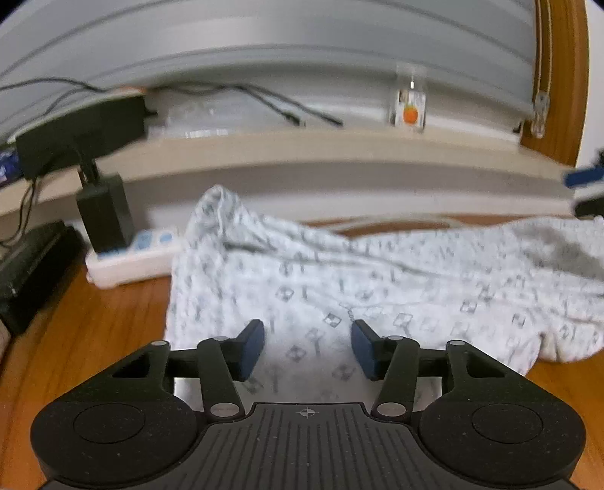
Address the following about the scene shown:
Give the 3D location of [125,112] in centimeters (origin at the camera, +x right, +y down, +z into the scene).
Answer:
(-20.1, -15.3, 25.2)

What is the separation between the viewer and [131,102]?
26.3cm

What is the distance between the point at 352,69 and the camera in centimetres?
31.1

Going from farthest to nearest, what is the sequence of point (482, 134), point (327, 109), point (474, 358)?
1. point (482, 134)
2. point (327, 109)
3. point (474, 358)

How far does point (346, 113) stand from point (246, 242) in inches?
9.26

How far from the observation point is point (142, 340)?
0.184 metres

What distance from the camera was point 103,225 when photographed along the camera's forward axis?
0.701 feet

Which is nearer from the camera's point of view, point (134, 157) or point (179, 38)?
point (134, 157)

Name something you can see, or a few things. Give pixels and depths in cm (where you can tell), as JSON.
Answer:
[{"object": "white power strip", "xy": [131, 256], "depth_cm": 23.0}, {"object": "small clear bottle", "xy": [409, 100]}, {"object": "white garment", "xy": [377, 287]}, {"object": "black adapter", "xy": [106, 215], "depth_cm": 21.1}, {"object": "wooden desk", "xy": [92, 332], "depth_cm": 18.4}, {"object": "beige ledge", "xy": [302, 150], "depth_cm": 25.5}]

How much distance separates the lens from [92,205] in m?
0.201

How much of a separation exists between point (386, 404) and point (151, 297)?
226 millimetres

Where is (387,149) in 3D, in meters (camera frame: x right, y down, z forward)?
(0.086, -0.098, 0.268)

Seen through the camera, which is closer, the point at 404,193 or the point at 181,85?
the point at 181,85

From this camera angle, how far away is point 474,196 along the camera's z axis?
369 mm

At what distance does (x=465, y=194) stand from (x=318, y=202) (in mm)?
223

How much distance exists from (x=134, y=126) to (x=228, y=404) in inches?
13.63

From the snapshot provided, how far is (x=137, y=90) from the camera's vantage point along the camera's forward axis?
9.22 inches

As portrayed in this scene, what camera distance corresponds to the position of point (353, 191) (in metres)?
0.336
